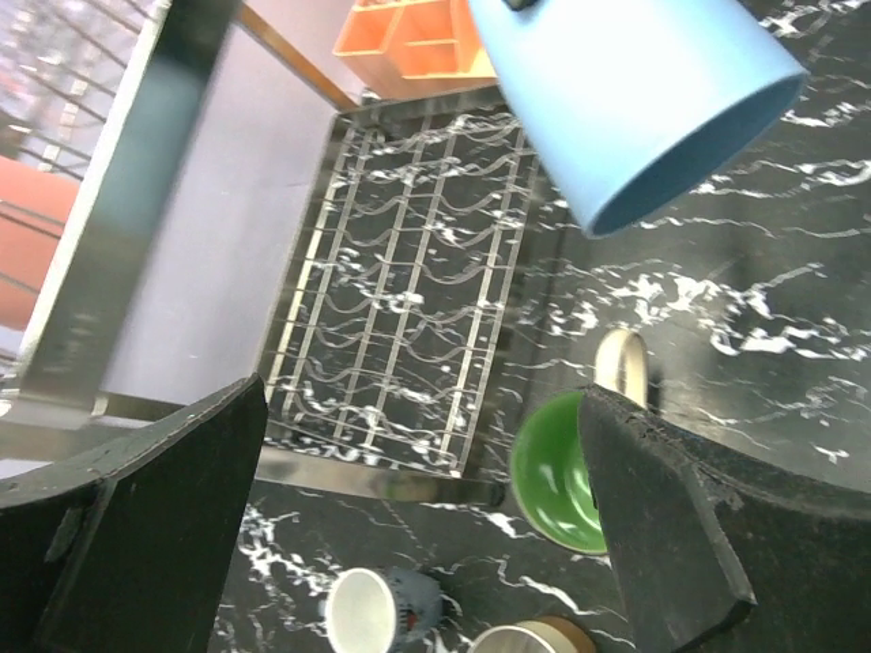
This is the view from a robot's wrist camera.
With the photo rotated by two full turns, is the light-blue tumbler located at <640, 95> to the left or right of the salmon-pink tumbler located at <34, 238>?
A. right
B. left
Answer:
A
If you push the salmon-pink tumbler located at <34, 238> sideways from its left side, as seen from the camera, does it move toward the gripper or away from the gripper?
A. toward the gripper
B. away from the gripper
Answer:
A
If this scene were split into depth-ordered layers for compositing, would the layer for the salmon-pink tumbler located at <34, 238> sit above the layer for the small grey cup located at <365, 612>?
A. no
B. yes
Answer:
B
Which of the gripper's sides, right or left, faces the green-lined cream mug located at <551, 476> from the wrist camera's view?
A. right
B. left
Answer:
A
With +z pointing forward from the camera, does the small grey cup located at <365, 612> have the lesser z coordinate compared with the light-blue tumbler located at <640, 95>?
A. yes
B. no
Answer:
B
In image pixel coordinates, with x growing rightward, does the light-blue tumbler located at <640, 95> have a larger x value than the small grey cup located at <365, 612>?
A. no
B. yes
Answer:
B
